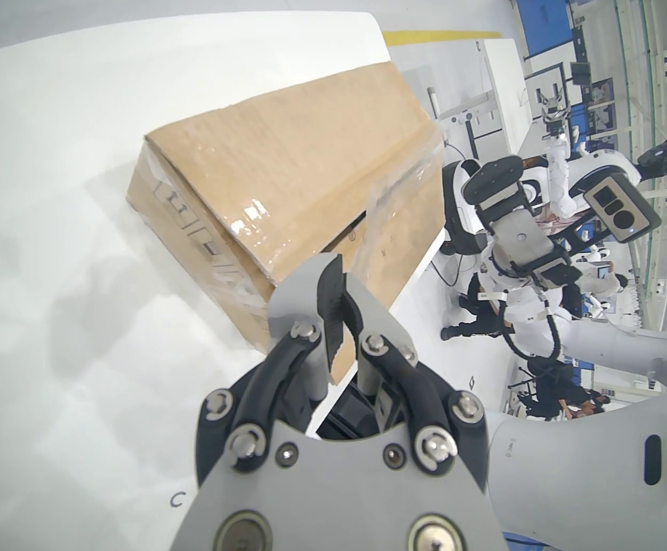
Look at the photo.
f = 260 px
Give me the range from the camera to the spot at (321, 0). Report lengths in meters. Looks like 1.267 m.
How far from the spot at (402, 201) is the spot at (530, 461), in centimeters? Around 50.9 cm, point to point.
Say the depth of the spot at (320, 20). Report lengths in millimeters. It's 433 mm away.
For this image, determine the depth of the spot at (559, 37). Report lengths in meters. Its depth is about 3.851 m.
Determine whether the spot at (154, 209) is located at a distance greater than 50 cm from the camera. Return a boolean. false
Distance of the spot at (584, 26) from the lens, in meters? Roughly 3.593 m.
